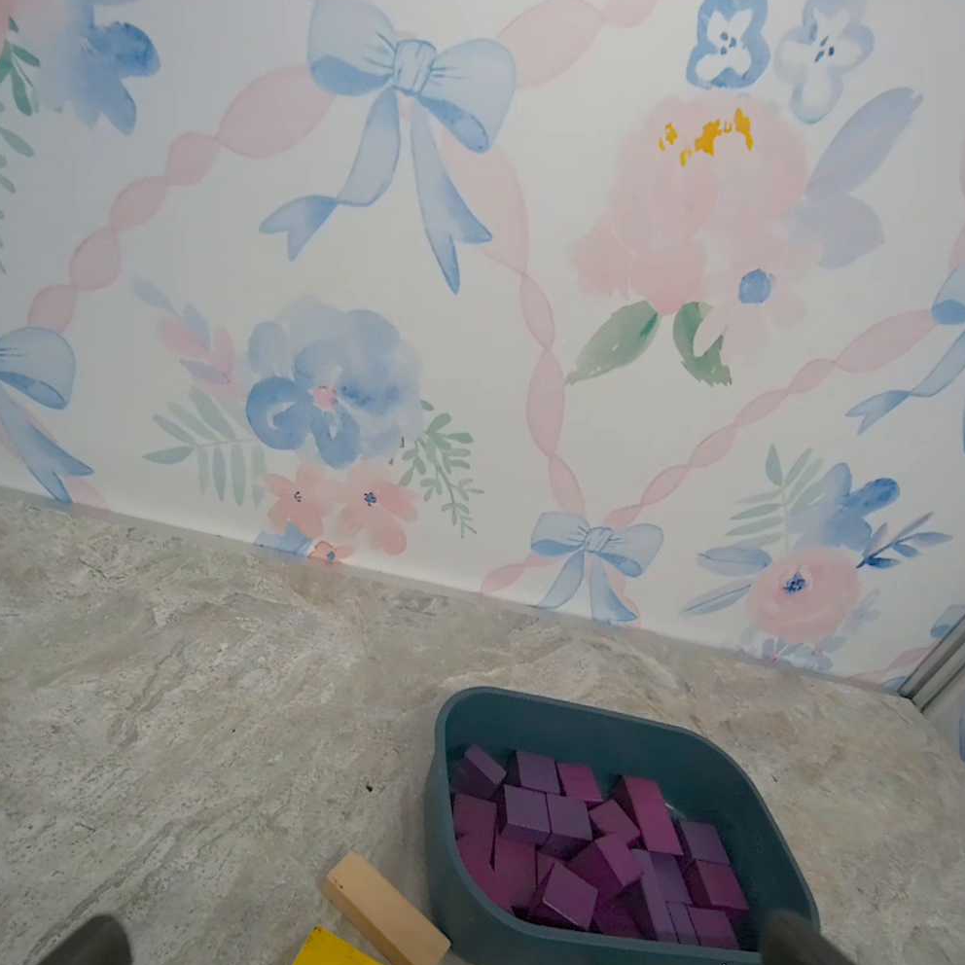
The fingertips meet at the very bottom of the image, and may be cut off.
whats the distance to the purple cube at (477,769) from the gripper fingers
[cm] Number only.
35.4
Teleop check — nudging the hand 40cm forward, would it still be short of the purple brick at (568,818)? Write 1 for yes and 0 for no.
0
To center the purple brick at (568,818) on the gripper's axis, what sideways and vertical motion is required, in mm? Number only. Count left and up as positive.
(-79, -247)
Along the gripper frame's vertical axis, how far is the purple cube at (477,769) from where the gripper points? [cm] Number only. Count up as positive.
-22.5
